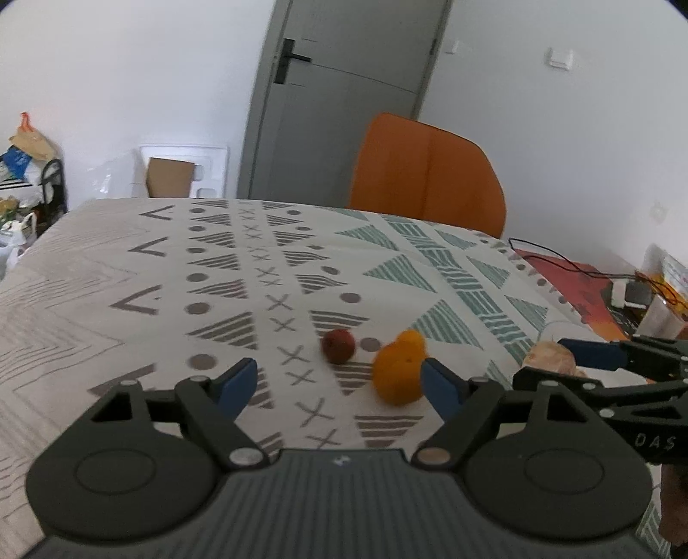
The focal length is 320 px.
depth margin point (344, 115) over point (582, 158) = 731 mm
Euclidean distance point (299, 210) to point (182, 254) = 189 mm
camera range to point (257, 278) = 274 mm
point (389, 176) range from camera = 679 mm
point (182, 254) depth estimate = 279 mm
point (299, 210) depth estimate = 425 mm
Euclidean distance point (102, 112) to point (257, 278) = 1565 mm
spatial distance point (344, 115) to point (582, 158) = 1148 mm
